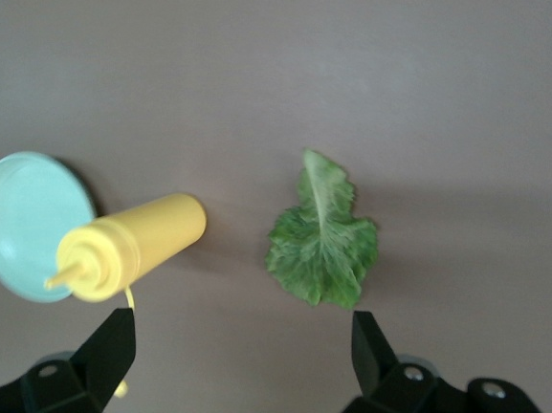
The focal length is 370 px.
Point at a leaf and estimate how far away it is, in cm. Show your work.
Location: (322, 250)
Opposite edges: (301, 297), (349, 183)
Apparent span = √((349 - 301)² + (297 - 183)²) = 124 px
Actual span ≈ 14.0 cm
Depth = focal length × actual span / apparent span = 370 × 14.0 / 124 = 41.8 cm
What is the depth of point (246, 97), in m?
0.406
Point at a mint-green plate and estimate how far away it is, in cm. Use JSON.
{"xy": [32, 200], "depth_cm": 50.1}
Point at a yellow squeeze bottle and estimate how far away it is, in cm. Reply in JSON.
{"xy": [106, 254], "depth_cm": 28.6}
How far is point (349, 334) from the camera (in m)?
0.413
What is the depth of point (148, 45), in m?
0.429
